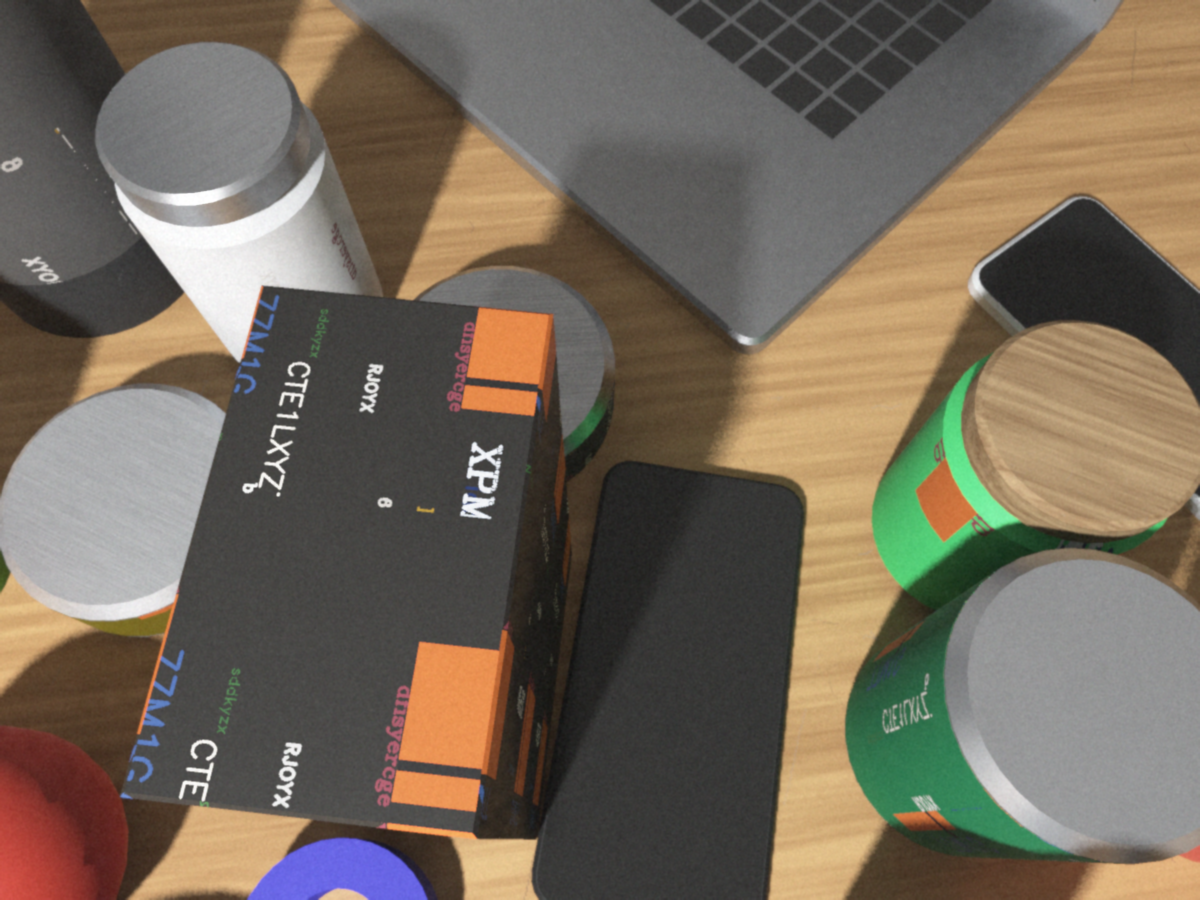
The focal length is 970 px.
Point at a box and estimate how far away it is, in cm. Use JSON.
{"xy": [372, 575], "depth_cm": 17.2}
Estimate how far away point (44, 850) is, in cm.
26.3
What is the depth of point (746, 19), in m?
0.435
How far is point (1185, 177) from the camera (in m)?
0.420
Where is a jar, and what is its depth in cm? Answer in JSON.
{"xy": [230, 182], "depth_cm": 27.6}
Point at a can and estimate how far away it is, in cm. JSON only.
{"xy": [1040, 716], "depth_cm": 22.8}
